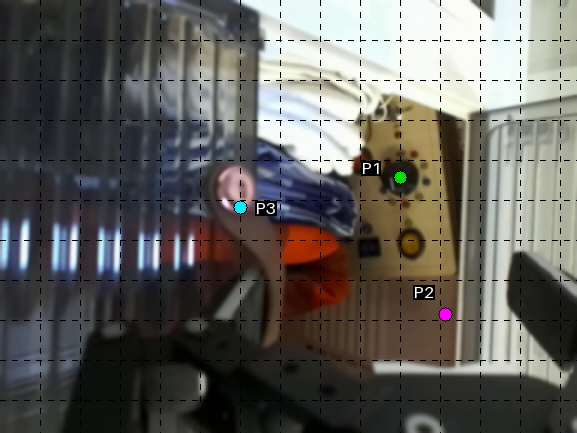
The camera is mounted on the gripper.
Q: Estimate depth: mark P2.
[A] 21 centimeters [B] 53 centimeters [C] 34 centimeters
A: C
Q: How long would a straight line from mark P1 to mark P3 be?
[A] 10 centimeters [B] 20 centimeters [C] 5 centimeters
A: B
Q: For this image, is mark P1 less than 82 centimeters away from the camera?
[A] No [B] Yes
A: B
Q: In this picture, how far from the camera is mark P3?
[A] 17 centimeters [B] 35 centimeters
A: A
